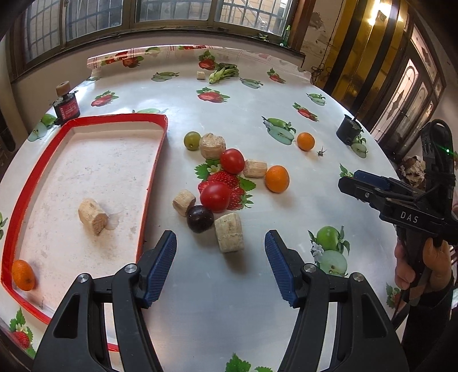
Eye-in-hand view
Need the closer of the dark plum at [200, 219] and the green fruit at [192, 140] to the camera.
The dark plum.
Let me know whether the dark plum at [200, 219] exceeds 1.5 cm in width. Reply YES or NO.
YES.
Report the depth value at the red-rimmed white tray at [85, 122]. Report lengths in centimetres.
23 cm.
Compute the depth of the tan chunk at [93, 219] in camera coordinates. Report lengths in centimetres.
14 cm.
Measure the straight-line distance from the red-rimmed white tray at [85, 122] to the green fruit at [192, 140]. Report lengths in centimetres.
20 cm.
